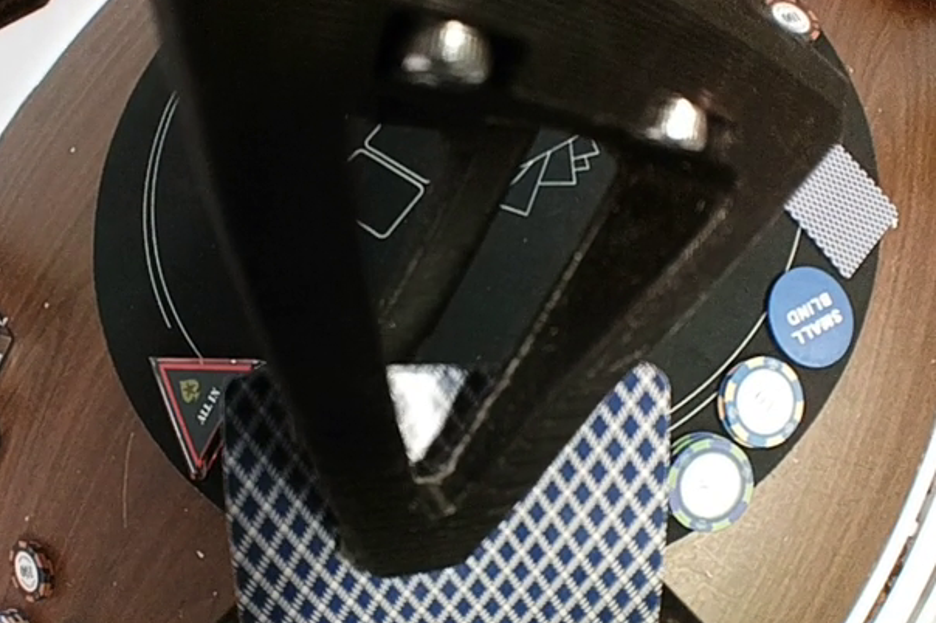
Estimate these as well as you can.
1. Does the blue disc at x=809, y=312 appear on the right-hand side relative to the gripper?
yes
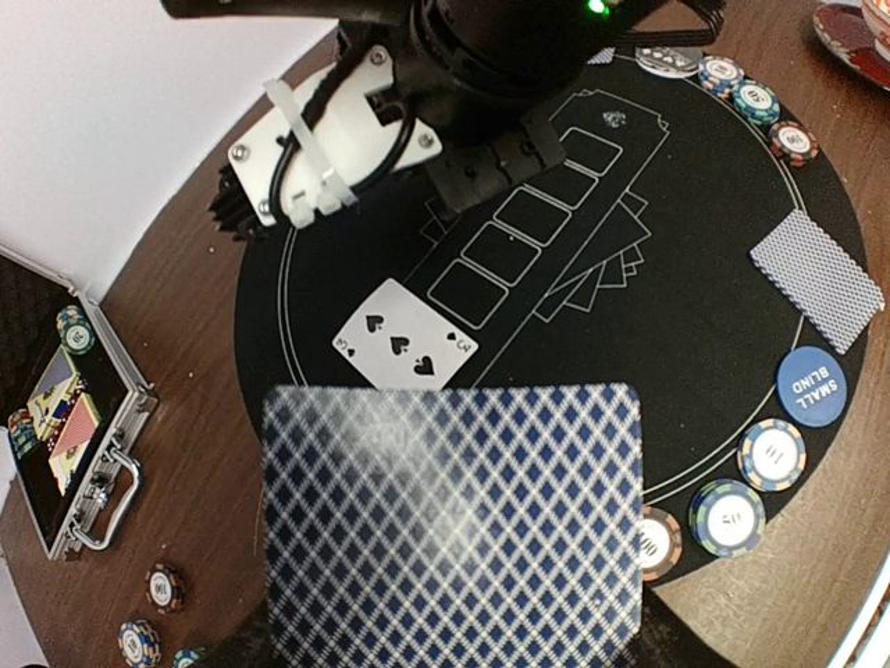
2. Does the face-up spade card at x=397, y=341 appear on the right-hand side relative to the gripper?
no
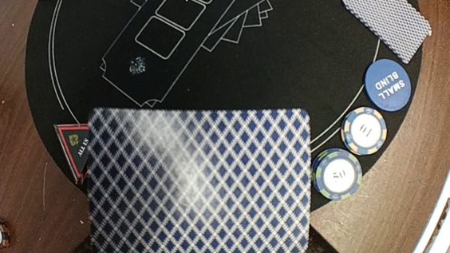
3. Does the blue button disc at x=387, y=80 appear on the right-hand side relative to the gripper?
yes
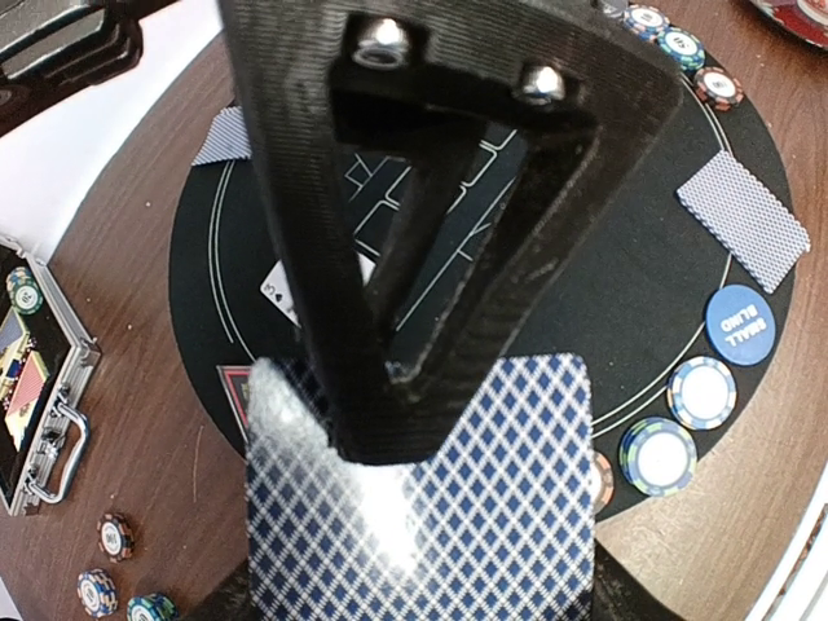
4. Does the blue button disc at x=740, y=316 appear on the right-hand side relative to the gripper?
yes
